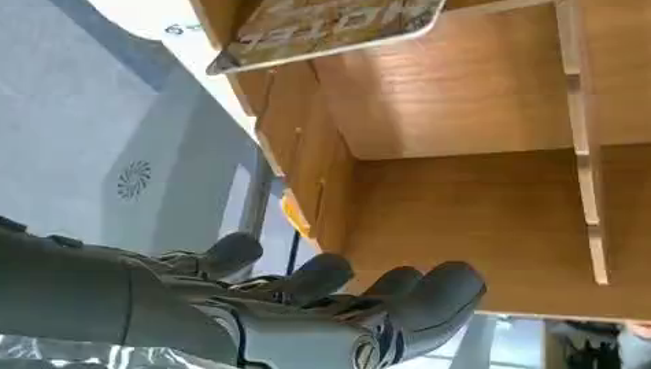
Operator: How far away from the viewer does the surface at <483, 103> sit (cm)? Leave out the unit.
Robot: 21.8
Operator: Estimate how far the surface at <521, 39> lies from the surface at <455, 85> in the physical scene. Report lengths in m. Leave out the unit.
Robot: 0.029
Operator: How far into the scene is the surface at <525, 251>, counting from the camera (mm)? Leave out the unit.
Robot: 210
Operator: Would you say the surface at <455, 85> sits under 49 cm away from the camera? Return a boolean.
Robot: True
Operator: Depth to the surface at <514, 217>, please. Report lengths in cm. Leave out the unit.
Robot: 21.8
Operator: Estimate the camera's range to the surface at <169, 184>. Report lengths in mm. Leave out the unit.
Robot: 1187
